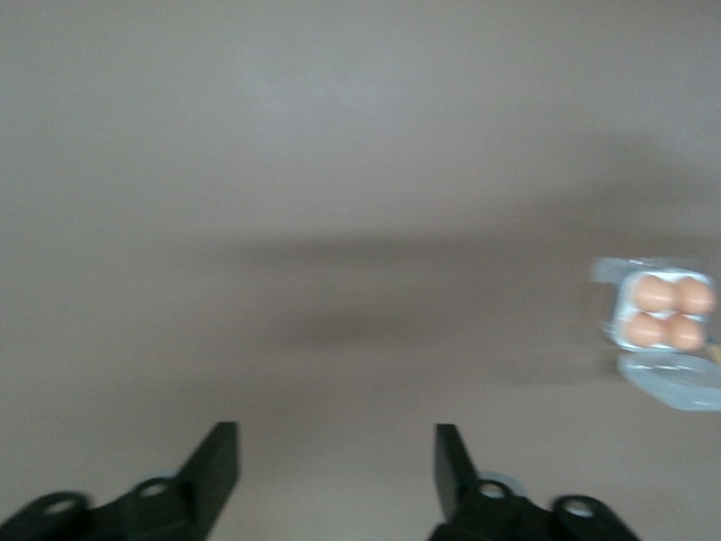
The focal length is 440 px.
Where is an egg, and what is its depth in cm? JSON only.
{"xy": [655, 293], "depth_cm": 50.4}
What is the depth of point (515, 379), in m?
0.560
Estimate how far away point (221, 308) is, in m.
0.504
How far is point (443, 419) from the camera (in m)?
0.567
